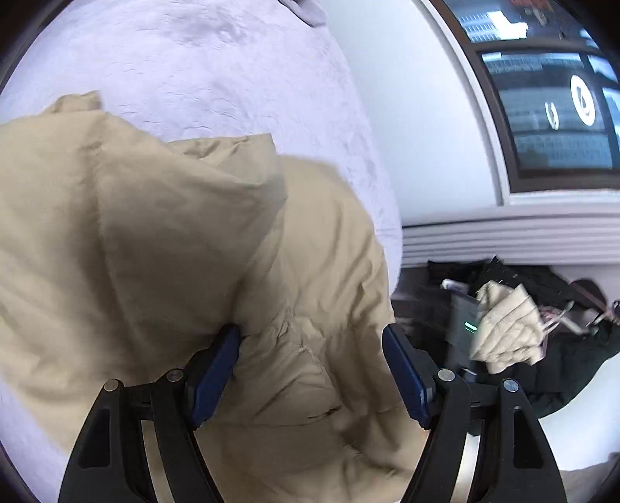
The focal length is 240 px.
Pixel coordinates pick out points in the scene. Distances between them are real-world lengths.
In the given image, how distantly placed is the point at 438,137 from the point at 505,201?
0.273 metres

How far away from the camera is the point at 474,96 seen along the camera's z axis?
39.9 cm

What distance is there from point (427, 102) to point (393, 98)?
9.4 centimetres

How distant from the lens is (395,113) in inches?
21.33

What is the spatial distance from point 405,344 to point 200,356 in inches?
3.31

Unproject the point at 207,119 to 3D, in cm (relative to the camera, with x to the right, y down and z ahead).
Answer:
(-9.8, -13.7, 18.1)

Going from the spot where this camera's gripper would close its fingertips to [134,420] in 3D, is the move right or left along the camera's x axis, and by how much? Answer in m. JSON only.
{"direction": "left", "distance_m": 0.061}

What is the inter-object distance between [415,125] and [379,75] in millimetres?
175

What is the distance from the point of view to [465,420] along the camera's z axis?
0.155 ft

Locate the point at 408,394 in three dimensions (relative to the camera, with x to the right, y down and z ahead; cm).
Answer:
(3.5, 4.7, 7.4)

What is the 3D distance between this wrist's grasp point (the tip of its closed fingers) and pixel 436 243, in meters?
0.712

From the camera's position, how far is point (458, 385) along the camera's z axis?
0.063 meters

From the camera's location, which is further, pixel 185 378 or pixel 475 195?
pixel 475 195

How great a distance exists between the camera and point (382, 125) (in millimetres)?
586

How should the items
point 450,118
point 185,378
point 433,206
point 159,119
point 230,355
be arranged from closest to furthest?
point 185,378 < point 230,355 < point 159,119 < point 450,118 < point 433,206

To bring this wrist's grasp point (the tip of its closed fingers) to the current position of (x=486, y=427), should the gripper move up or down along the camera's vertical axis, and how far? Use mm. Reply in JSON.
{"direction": "down", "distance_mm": 22}

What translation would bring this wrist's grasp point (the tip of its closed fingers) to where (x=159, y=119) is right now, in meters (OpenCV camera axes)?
(-0.126, -0.156, 0.013)

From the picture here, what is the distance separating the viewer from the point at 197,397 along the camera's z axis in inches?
2.46

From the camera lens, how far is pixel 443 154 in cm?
55.0

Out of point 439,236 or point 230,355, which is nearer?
point 230,355

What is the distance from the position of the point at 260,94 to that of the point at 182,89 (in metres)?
0.107

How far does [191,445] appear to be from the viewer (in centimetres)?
4.3

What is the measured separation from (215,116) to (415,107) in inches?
22.06

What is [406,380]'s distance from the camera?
7.8 centimetres

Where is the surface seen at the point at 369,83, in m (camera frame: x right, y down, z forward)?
(0.158, -0.498, 0.508)

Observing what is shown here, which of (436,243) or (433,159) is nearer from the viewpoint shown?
(433,159)

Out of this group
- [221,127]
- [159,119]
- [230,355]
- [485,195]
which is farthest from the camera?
[485,195]
